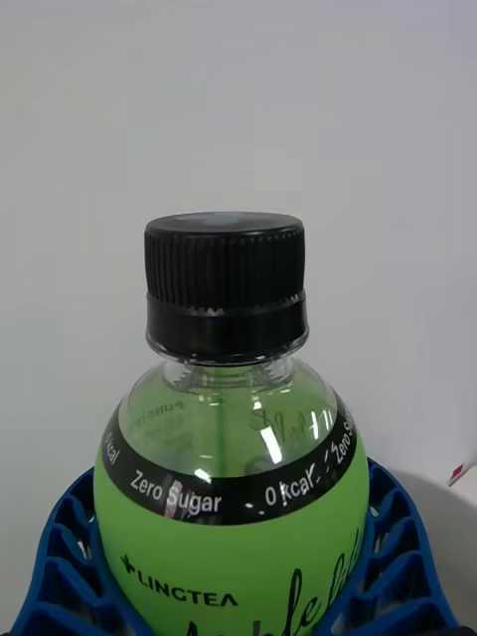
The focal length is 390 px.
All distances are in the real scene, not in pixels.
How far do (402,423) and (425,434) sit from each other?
0.238ft

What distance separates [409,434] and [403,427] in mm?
23

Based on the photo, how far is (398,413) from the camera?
1.624 ft

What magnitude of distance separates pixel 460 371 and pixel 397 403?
143mm

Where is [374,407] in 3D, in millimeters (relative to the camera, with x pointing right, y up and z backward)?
(161, -103, -457)

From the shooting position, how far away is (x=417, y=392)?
1.663 feet

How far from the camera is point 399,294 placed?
42.5 centimetres

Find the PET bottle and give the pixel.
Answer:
[231, 477]

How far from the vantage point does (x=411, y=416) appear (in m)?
0.516

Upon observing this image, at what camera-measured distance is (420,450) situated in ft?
1.808

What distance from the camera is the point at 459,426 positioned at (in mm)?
606

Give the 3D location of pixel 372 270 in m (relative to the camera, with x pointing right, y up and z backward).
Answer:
(0.135, 0.049, -0.390)

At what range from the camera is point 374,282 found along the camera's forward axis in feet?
1.301

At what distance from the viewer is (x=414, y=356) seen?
0.476m

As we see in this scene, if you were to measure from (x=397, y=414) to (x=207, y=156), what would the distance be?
39.1cm
